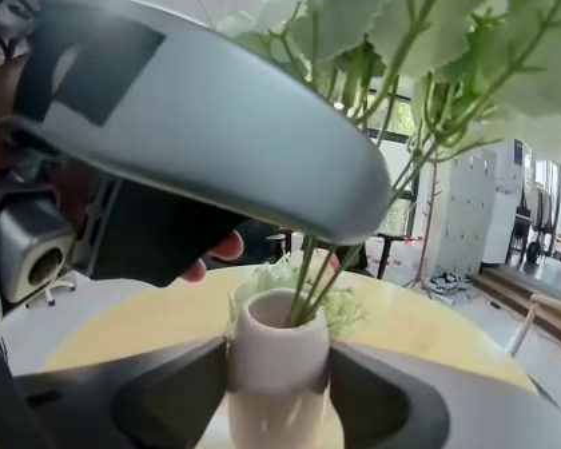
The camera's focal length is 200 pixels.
Query: So how far away from us is the vase at 278,398 in this picture, in millimeters? Number only.
Result: 55
Query: Judging by depth only, is the spot at pixel 370,124 nearer to the viewer than the spot at pixel 434,178? True or false?
Result: False.
Query: Report the depth value at the spot at pixel 354,281. Answer in millimeters. Number only.
Result: 409
Query: Which of these is closer to the viewer: the spot at pixel 245,269 or the spot at pixel 195,330?
Result: spot at pixel 195,330
Query: What's the length of the vector from the vase at 278,398 to the spot at pixel 217,309, in millimeters? Number only.
Result: 272
Query: So how far away from us is the spot at pixel 445,241 in this picture, in millimeters? Number only.
Result: 2134
Query: What's the distance to the spot at pixel 217,309 from the camera position, in millimeters? Number only.
Result: 296
Query: Can you measure the spot at pixel 434,178 to the spot at pixel 445,241, in millimeters? Number only.
Result: 977
